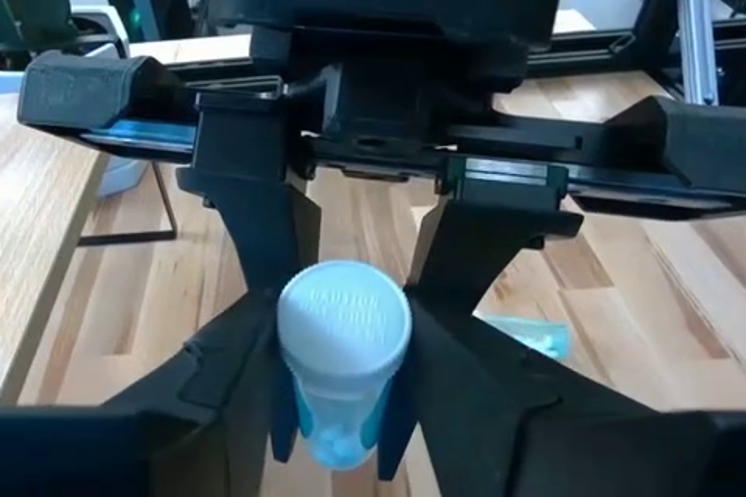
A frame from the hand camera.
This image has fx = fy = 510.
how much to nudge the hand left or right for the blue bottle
Left by 0.003 m

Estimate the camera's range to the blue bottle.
Approx. 0.089 m

